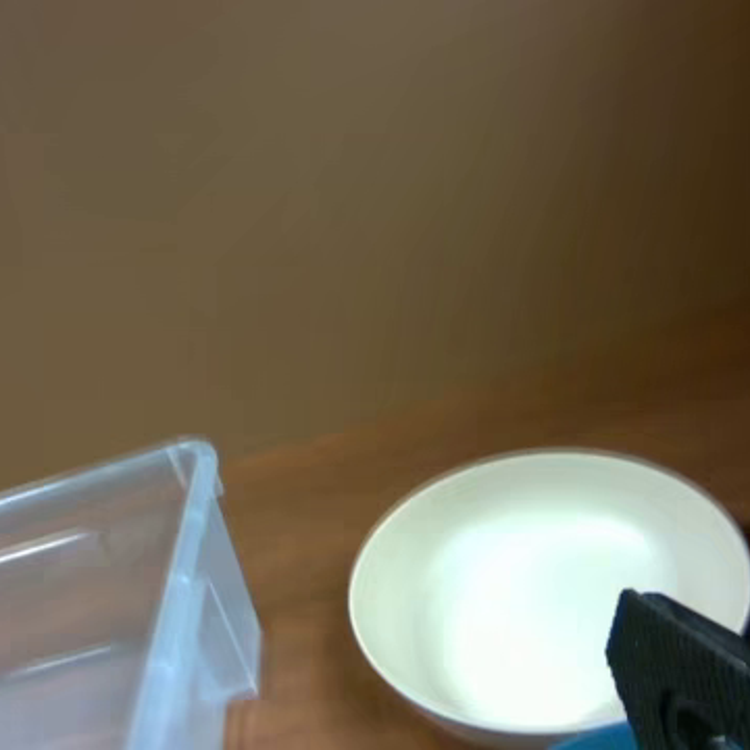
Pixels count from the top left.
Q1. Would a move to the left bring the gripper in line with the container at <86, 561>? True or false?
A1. true

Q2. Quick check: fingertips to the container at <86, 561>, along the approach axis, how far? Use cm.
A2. 28.3 cm

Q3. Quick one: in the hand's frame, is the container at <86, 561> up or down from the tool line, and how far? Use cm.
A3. down: 22.9 cm

